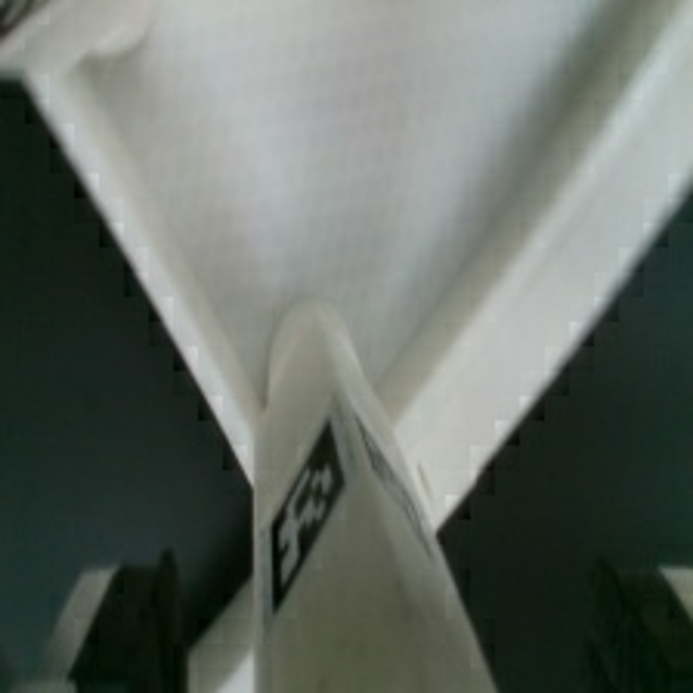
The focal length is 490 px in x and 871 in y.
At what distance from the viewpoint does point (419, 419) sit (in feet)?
0.56

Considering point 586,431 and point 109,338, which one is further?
point 586,431

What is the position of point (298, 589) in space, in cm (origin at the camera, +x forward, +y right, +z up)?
(9.6, -1.0, -2.7)

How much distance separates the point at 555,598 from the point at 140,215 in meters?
0.20

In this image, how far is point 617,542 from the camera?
0.743ft

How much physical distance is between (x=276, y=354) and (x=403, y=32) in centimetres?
7.8

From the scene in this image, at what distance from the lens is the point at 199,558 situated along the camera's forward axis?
0.19 meters

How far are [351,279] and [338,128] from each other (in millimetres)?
31

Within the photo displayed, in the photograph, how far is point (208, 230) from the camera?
172mm

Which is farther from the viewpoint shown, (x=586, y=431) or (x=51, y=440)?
(x=586, y=431)

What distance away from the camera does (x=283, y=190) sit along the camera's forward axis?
0.17m

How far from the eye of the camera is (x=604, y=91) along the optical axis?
185 millimetres

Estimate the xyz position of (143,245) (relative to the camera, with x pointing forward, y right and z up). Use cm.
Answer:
(14.4, -6.1, 1.6)

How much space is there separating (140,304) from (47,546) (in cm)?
6.3

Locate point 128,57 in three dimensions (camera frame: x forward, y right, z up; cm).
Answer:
(15.9, -7.2, 5.2)

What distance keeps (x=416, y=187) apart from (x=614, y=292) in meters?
0.09

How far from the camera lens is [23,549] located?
181 millimetres

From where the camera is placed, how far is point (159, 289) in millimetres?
146

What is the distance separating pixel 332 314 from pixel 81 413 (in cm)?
9.2

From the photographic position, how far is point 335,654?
81 millimetres
